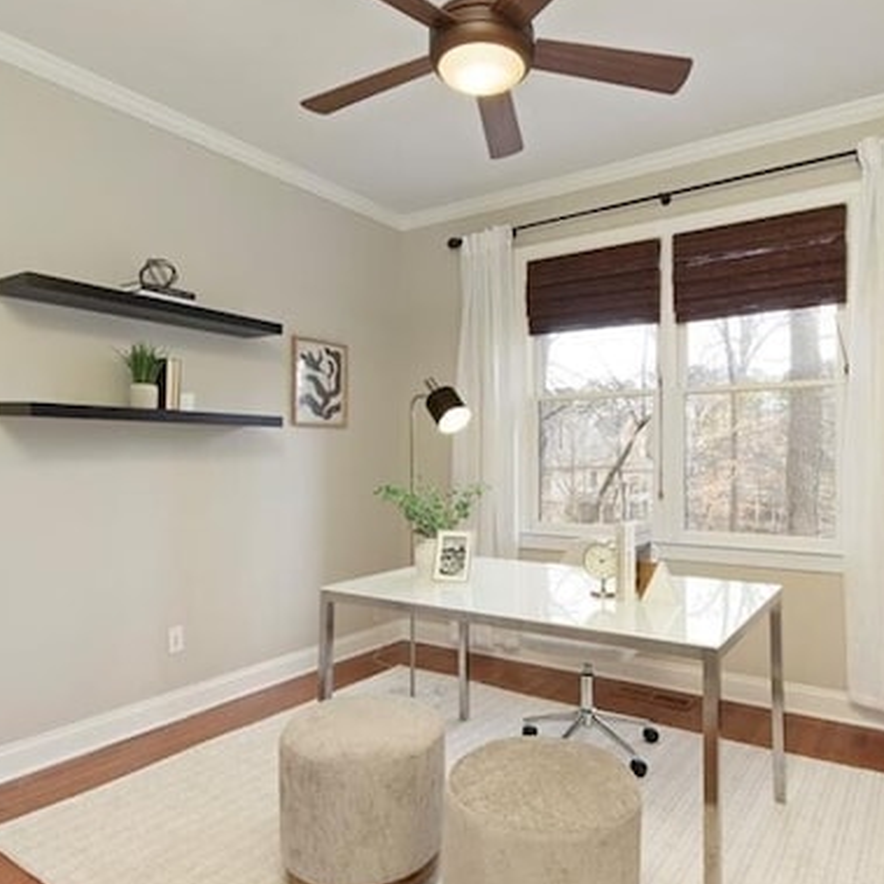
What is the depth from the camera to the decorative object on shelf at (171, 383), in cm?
292.0
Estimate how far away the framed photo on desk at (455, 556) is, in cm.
264.6
